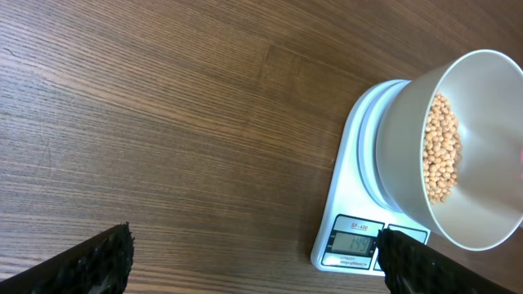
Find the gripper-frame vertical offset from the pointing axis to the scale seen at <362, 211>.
10.5 cm down
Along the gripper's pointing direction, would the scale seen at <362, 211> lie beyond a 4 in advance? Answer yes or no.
Yes
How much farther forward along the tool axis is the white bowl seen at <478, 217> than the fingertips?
12.7 cm
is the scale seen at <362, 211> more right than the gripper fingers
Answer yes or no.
Yes
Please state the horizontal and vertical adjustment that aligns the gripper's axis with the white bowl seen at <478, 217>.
20.8 cm right, then 9.9 cm down
